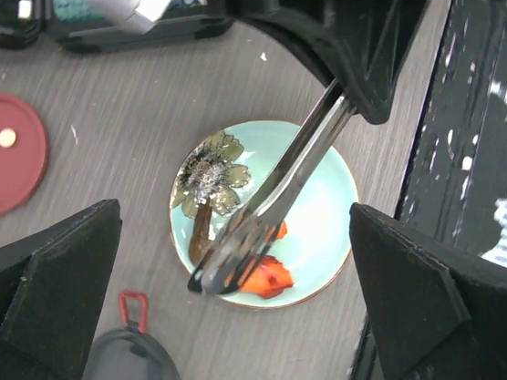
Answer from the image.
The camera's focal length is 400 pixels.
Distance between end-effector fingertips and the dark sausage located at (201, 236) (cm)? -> 27.1 cm.
